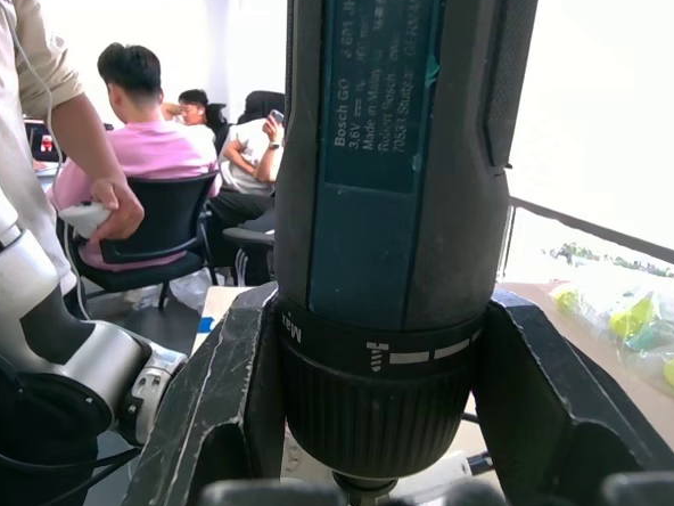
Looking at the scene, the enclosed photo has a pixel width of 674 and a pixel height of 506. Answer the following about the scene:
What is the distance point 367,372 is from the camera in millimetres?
71

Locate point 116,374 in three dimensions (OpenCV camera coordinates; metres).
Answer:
(-0.152, 0.084, 0.311)

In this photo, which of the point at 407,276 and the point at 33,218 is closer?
the point at 407,276

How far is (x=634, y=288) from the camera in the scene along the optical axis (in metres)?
0.618

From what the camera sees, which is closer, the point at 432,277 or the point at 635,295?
the point at 432,277

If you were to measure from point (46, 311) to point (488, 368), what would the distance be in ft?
0.985

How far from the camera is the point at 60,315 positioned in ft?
0.992

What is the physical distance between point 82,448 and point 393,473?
1.009 ft

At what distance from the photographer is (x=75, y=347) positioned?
1.006ft

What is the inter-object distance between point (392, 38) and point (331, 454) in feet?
0.231

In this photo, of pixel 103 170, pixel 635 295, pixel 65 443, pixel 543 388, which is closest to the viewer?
pixel 543 388

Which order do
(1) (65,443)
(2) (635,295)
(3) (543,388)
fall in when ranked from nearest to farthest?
1. (3) (543,388)
2. (1) (65,443)
3. (2) (635,295)

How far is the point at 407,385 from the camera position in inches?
2.84

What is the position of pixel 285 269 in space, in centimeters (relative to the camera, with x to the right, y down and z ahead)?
(-0.8, 0.3, 7.3)

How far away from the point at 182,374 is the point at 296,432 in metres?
0.033

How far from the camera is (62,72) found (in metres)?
0.747

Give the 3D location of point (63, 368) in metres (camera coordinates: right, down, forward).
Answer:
(-0.180, 0.076, 0.296)

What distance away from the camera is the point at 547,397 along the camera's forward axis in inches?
2.39

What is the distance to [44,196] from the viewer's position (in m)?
0.740

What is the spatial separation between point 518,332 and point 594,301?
654mm

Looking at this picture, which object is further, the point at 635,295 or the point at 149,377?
the point at 635,295

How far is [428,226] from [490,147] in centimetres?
1.4

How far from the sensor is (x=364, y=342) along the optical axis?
0.069 m
